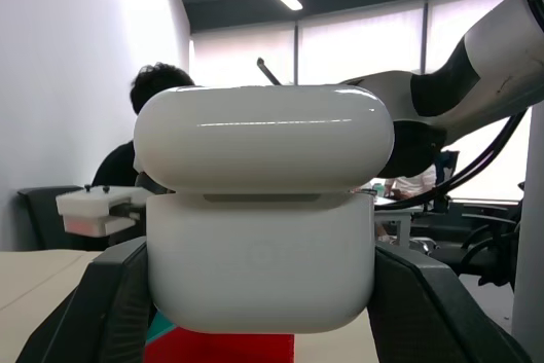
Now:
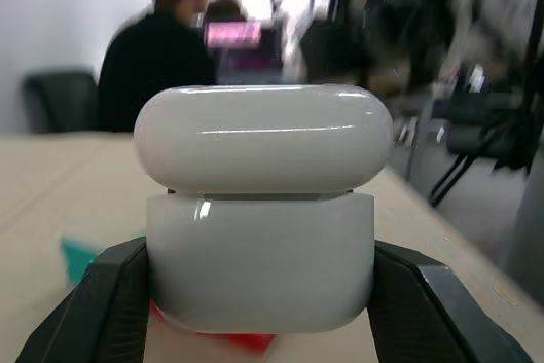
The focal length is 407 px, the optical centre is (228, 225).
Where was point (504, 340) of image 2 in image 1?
on the gripper
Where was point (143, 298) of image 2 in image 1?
on the gripper
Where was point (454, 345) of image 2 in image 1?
on the gripper
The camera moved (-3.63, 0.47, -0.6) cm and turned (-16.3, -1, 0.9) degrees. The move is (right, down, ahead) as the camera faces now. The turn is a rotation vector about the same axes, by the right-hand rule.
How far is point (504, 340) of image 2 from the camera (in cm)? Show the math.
Match in image 1: it moves with the camera, so can't triangulate
Estimated depth ≈ 6.0 cm
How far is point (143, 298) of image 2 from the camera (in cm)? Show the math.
Match in image 1: it moves with the camera, so can't triangulate
Estimated depth ≈ 8.7 cm
